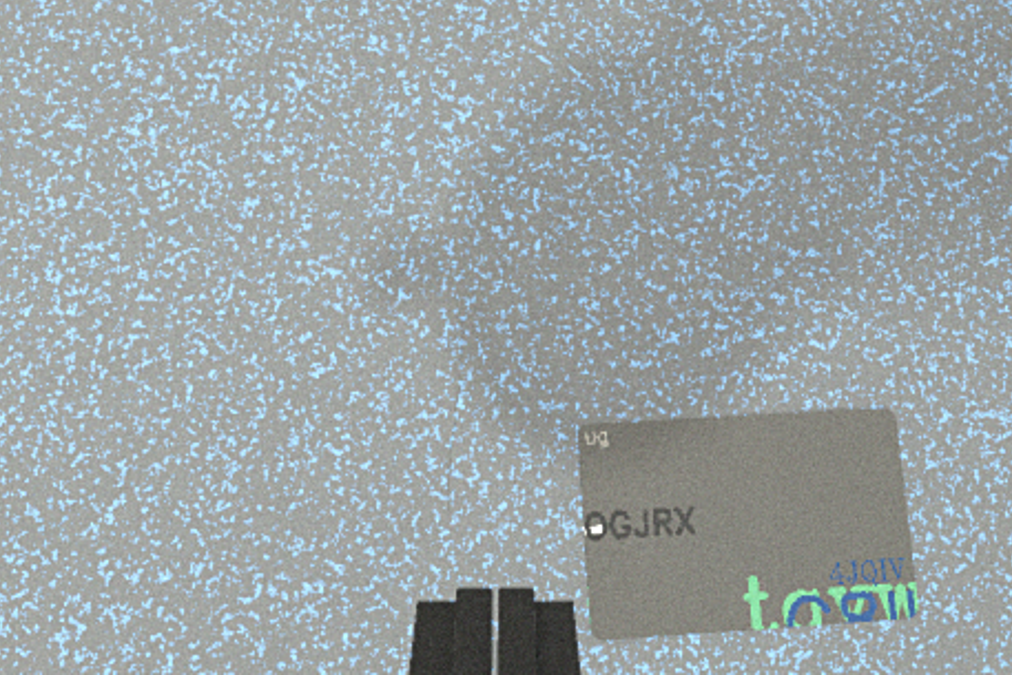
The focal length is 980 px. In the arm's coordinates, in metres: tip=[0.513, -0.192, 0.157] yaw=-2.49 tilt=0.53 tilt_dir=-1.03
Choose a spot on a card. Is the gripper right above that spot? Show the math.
Card: pixel (745, 523)
Spot straight below the gripper: (472, 557)
Error right in the image ≈ 0.071 m
Error up in the image ≈ 0.009 m
Image right, in the arm's axes = (cos(yaw), sin(yaw)) = (cos(-2.49), sin(-2.49)) = (-0.795, -0.606)
Image up, in the arm's axes = (-sin(yaw), cos(yaw)) = (0.606, -0.795)
Move = error right * image right + error up * image up = 0.071 * (-0.795, -0.606) + 0.009 * (0.606, -0.795) = (-0.051, -0.050) m
Goal = tip + move = (0.513, -0.192) + (-0.051, -0.050) = (0.462, -0.242) m
Length of the move = sqrt((-0.051)^2 + (-0.050)^2) = 0.071 m
Lined up (within 0.02 m)? 0.071 >= 0.02, so no
